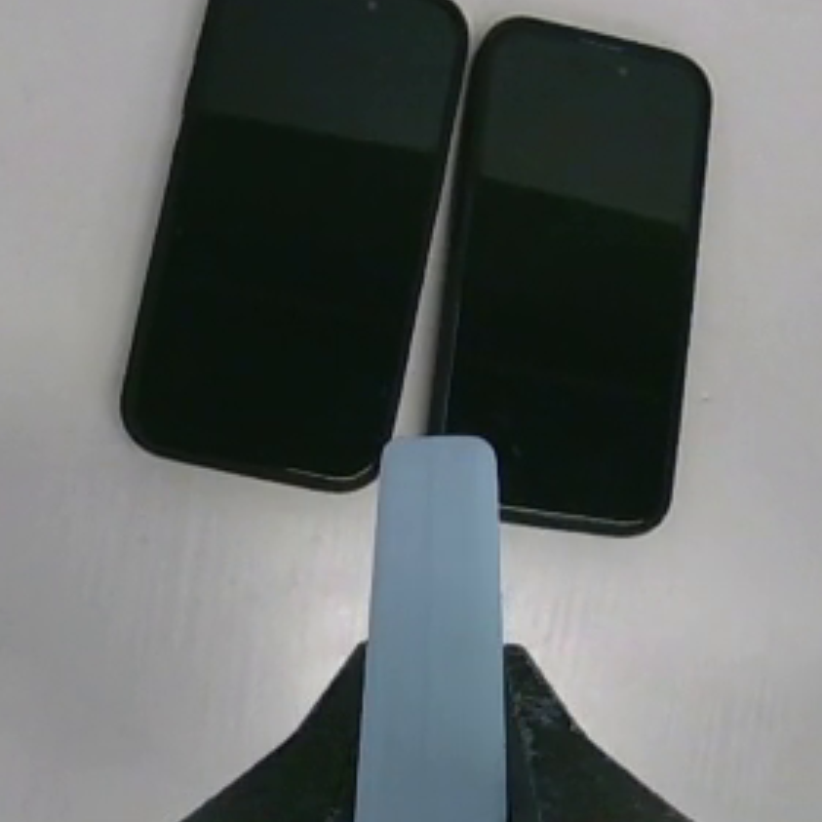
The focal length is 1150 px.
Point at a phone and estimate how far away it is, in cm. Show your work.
Location: (279, 308)
Opposite edges: (169, 190), (427, 243)
Size in the image = √((427 - 169)² + (243 - 190)²) = 263 px
Physical size ≈ 7.3 cm
Depth = focal length · physical size / size in the image = 1150 · 7.3 / 263 = 31.9 cm
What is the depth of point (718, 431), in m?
0.362
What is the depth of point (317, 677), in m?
0.330
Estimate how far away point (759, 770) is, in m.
0.361
